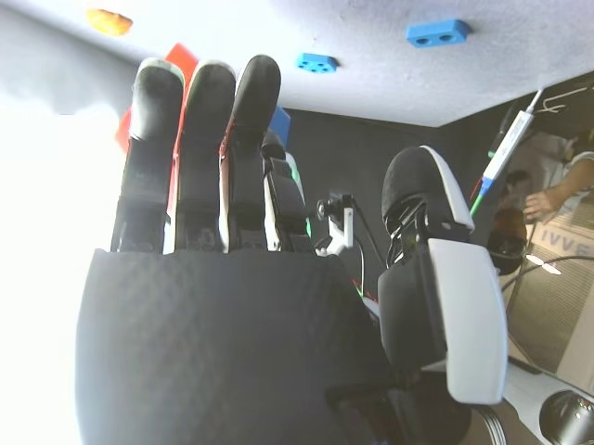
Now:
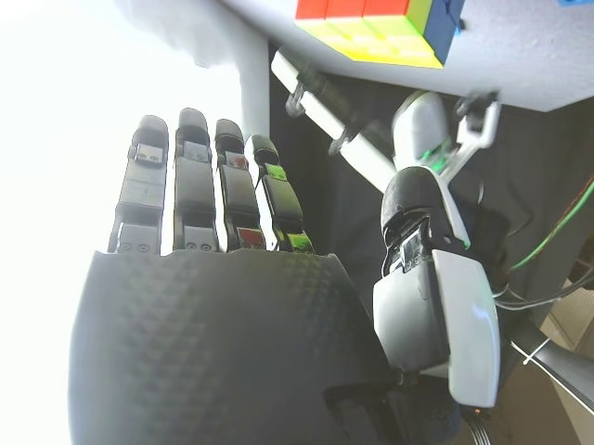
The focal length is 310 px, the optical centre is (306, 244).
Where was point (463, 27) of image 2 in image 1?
[337, 64]
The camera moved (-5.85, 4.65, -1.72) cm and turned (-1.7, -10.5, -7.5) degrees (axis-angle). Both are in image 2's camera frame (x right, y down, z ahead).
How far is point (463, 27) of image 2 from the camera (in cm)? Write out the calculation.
Match in image 1: (337, 64)
Lens distortion: too large to triangulate
Depth by eye ≈ 37.3 cm
